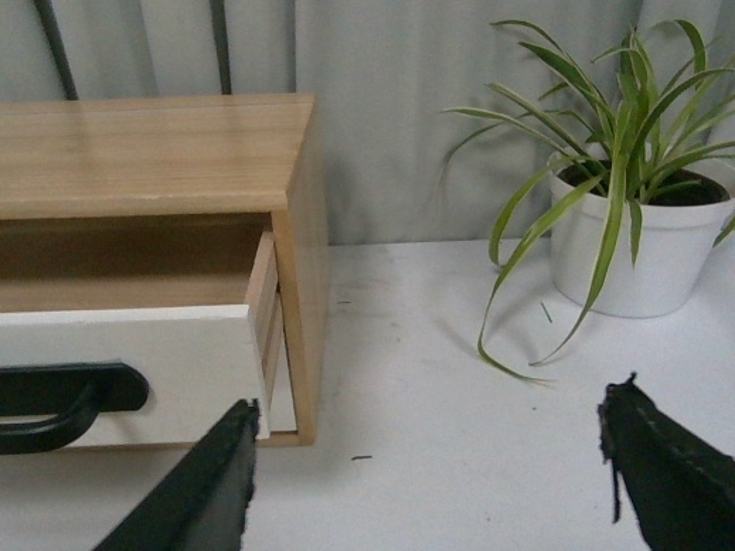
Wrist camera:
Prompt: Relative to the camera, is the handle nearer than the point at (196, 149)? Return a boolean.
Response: True

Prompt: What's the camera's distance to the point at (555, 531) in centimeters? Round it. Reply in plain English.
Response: The distance from the camera to the point at (555, 531) is 38 cm.

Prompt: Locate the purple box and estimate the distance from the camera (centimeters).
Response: I can't tell, because I don't see any purple box.

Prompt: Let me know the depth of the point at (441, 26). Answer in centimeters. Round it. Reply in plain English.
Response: The scene depth at the point at (441, 26) is 59 cm.

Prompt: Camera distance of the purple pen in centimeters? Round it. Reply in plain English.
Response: I can't see the purple pen here.

